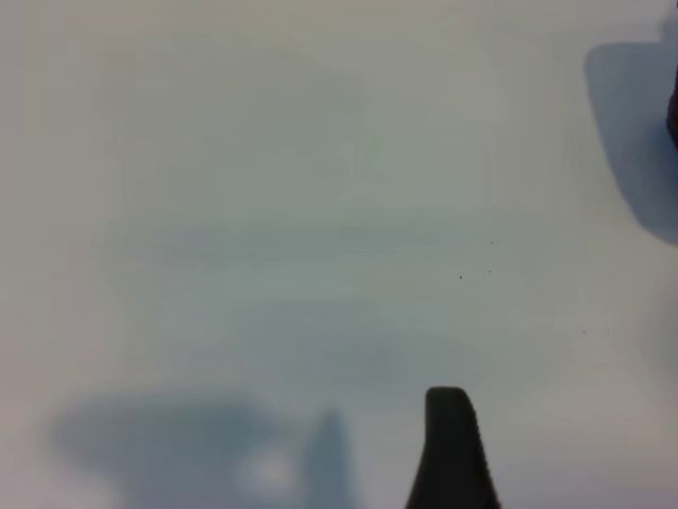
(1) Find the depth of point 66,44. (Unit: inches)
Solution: Around 16.2 inches.
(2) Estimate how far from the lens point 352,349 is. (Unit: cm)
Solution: Around 32.1 centimeters.
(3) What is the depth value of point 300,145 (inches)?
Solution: Around 15.0 inches.
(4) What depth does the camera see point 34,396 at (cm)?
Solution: Around 30.6 centimeters.
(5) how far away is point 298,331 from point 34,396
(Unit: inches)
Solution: Around 5.9 inches.
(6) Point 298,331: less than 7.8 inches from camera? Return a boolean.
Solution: False
